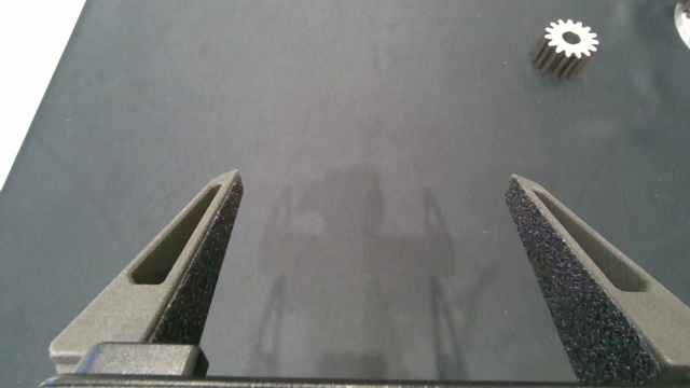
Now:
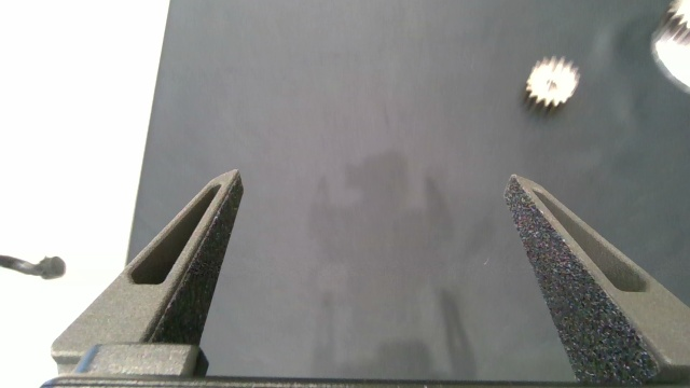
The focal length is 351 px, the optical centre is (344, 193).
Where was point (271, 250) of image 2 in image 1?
hidden
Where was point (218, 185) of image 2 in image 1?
on the gripper
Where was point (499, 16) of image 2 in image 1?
out of view
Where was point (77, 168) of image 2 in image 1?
out of view
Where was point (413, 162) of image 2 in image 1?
[405, 108]
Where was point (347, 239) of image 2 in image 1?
[314, 188]
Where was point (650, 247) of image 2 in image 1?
[675, 232]
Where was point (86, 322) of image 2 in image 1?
on the gripper
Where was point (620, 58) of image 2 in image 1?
[641, 30]
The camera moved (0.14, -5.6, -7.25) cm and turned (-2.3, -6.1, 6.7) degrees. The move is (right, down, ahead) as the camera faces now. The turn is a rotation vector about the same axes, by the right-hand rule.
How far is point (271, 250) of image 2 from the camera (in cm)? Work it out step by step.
Match in image 1: hidden, so can't triangulate
Depth by eye ≈ 33.4 cm
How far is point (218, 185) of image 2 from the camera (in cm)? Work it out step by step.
Match in image 1: it moves with the camera, so can't triangulate
Depth by eye ≈ 11.3 cm
